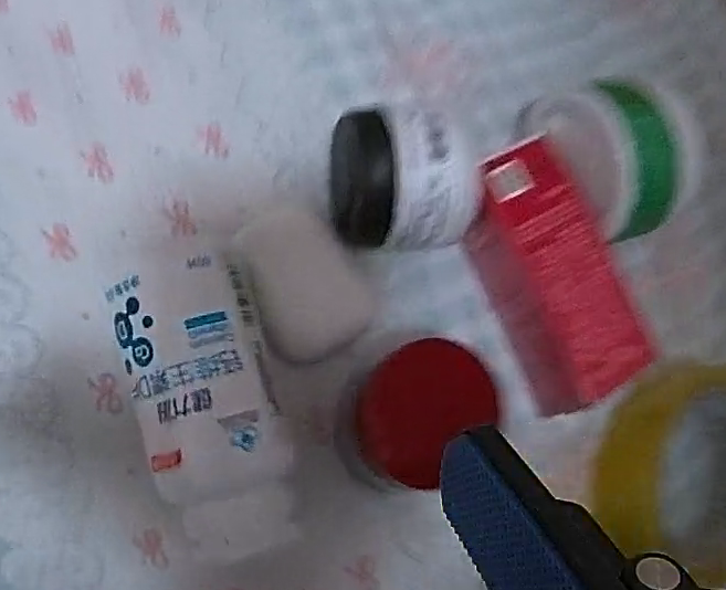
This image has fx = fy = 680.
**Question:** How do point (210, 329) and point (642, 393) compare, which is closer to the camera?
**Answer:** Point (210, 329)

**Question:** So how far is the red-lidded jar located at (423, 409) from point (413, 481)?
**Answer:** 0.023m

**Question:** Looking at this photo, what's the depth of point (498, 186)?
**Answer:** 0.243m

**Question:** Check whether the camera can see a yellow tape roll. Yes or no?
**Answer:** Yes

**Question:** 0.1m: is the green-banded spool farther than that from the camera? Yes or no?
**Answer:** Yes

